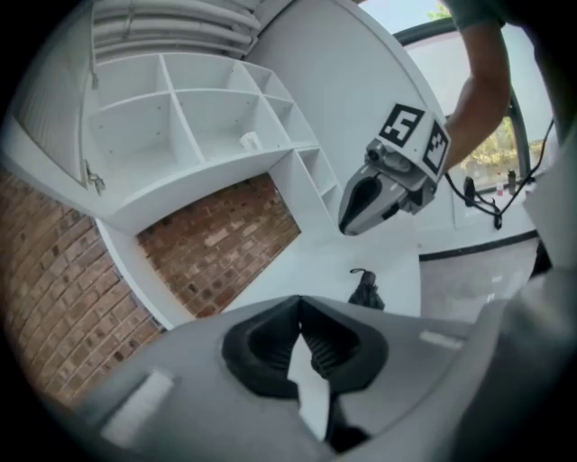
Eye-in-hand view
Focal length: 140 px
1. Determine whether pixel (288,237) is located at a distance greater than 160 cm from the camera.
nope
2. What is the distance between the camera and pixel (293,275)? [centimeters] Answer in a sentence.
Measured from the camera, pixel (293,275) is 58.6 cm away.
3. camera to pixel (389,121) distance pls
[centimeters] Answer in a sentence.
Seen from the camera, pixel (389,121) lies at a depth of 12.2 cm.
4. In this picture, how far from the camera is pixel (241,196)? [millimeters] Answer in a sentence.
Seen from the camera, pixel (241,196) lies at a depth of 677 mm.
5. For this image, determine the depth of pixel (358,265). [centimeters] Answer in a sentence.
Pixel (358,265) is at a depth of 49.2 cm.
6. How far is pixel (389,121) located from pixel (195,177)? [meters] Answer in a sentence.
Between pixel (389,121) and pixel (195,177), the distance is 0.413 m.
